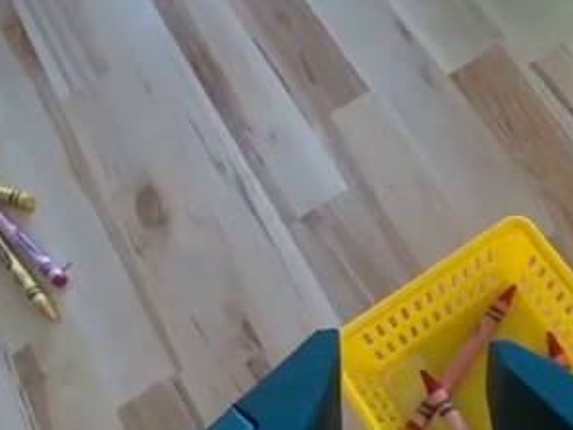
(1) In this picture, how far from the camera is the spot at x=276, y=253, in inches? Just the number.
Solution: 14.4
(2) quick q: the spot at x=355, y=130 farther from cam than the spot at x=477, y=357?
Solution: Yes.
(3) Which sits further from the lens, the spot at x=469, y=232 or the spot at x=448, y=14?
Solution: spot at x=448, y=14
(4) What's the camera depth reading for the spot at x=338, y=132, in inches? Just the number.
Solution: 15.2
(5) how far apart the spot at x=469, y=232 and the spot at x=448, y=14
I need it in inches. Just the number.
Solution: 5.9
